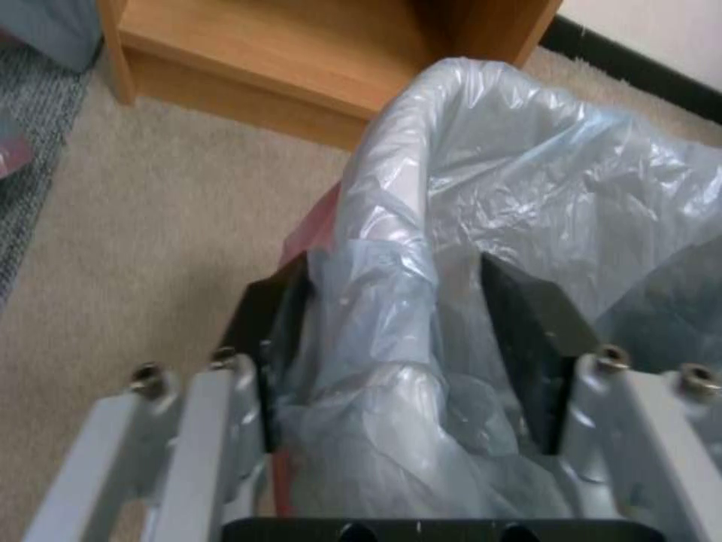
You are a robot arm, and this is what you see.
Q1. How far from the camera would you say the spot at pixel column 659, row 114 is?
A1. Depth: 81.2 cm.

Q2. Along the viewing direction, how far away is the spot at pixel column 171, row 72?
A2. Maybe 36.5 cm.

Q3. Along the viewing direction, how far away is the spot at pixel column 186, row 366?
A3. Depth: 31.5 cm.

